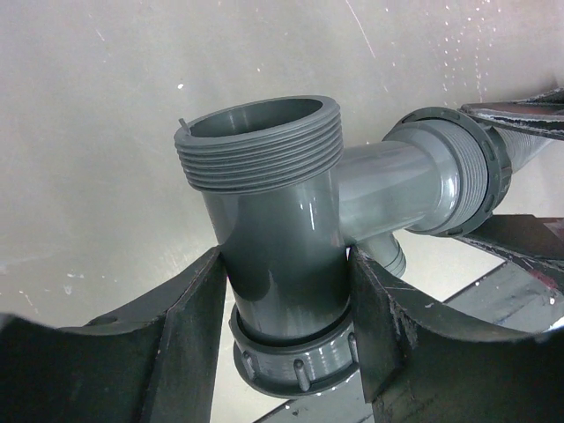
Taking the spot at pixel (366, 206) as the reference, the spot at pixel (436, 83) is farther away by twenty-one centimetres.
Taking the spot at pixel (445, 380) as the reference, the spot at pixel (230, 233) is farther away by six centimetres.
Taking the spot at pixel (157, 133) as the reference, the spot at pixel (375, 99) is farther away by seven centimetres.
From where the picture was taken, the spot at pixel (450, 284) is about thirty-eight centimetres away.
